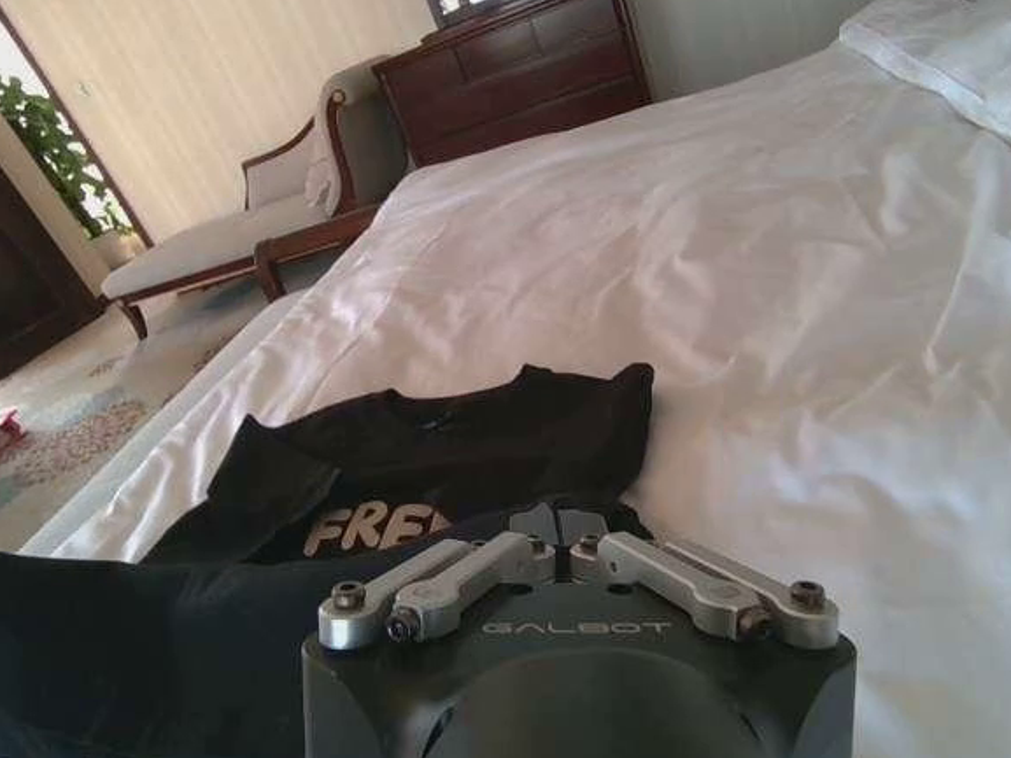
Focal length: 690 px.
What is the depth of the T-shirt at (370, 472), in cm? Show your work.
True size: about 40.8 cm
Endpoints: (205, 500), (648, 426)
Apparent size = sqrt((648 - 205)^2 + (500 - 426)^2) = 449 px
Depth = focal length * true size / apparent size = 690 * 40.8 / 449 = 62.7 cm
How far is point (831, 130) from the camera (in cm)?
96.6
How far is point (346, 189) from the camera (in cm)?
317.1
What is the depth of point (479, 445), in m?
0.618
